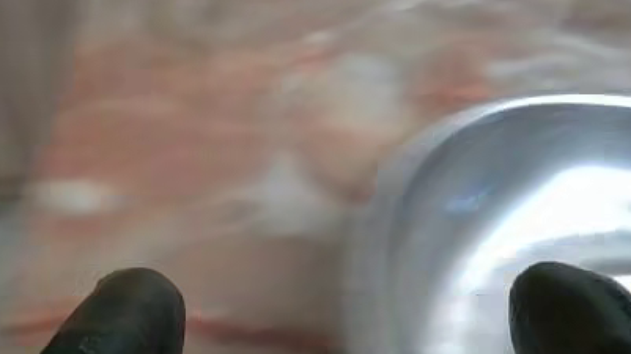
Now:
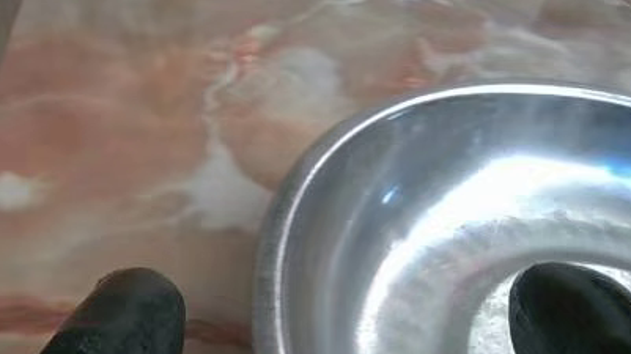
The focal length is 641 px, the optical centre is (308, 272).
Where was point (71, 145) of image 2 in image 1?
[138, 151]
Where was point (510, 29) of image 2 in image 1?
[566, 35]
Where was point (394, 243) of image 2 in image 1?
[467, 253]
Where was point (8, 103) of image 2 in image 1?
[75, 108]
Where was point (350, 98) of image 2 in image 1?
[412, 106]
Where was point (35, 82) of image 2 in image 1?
[100, 88]
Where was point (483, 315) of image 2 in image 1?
hidden
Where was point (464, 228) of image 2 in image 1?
[531, 239]
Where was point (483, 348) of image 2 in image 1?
out of view
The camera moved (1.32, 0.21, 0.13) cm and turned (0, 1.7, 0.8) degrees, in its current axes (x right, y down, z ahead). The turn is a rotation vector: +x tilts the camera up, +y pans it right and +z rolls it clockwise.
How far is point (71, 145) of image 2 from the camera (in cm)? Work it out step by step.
In image 1: (138, 151)
Lens distortion: small
Without the rotation = (138, 151) rotated by (0, -1.7, -0.8) degrees = (116, 153)
Parallax in x = 116 − 71 = 45 px
Pixels from centre = 116 − 308 = -192 px
Depth = (focal length × move right − pixels from centre × move ahead) / parallax = (641 × 1.32 − (-192) × 0.13) / 45 = (846.12 − (-24.96)) / 45 = 871.08 / 45 = 19.4 cm
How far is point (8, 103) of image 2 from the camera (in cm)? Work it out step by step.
In image 1: (75, 108)
Lens distortion: small
Without the rotation = (75, 108) rotated by (0, -1.7, -0.8) degrees = (51, 110)
Parallax in x = 51 − 8 = 43 px
Pixels from centre = 51 − 308 = -257 px
Depth = (focal length × move right − pixels from centre × move ahead) / parallax = (641 × 1.32 − (-257) × 0.13) / 43 = (846.12 − (-33.41)) / 43 = 879.53 / 43 = 20.5 cm
